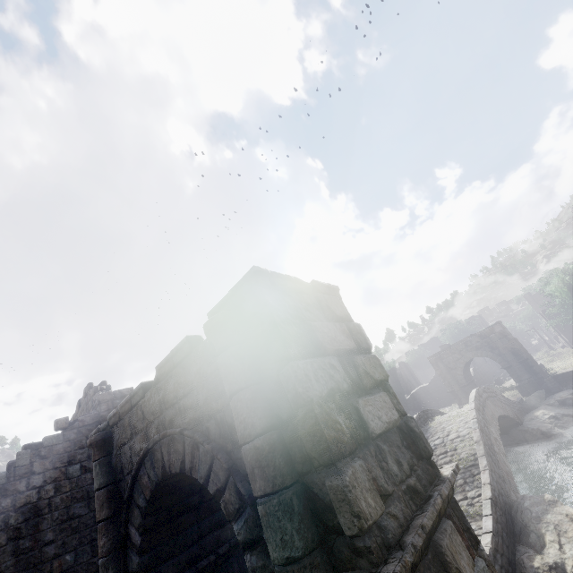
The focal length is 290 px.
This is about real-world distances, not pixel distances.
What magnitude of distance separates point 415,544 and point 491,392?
19.1m

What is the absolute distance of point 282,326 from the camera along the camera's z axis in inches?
161

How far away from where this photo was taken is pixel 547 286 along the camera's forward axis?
93.5ft

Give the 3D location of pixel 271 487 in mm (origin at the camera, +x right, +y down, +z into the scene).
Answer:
(-175, 2375, 3385)

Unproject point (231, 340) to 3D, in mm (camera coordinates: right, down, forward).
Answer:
(-826, 812, 4297)

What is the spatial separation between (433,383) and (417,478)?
4209 cm

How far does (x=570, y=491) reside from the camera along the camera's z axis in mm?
13164

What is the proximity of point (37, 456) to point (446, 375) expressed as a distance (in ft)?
105

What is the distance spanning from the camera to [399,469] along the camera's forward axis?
399cm

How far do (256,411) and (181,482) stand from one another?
3922 millimetres

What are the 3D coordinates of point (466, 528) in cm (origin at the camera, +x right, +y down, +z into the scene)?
(266, 358, 423)

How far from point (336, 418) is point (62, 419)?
12.0 m

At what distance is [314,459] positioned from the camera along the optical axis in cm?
341

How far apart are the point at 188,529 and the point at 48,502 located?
21.3 feet

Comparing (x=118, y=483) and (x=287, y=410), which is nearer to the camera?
(x=287, y=410)

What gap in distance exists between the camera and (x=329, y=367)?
4.14 metres

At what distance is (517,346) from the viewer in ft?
80.2

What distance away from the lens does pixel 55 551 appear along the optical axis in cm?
889

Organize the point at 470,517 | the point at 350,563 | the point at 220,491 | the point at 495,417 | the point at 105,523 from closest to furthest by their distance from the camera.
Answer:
the point at 350,563, the point at 220,491, the point at 105,523, the point at 470,517, the point at 495,417

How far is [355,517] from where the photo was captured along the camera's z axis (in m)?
2.98

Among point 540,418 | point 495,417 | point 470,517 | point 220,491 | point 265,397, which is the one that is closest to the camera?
point 265,397

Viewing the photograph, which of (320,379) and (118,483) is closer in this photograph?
(320,379)

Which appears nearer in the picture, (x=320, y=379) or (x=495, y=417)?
(x=320, y=379)
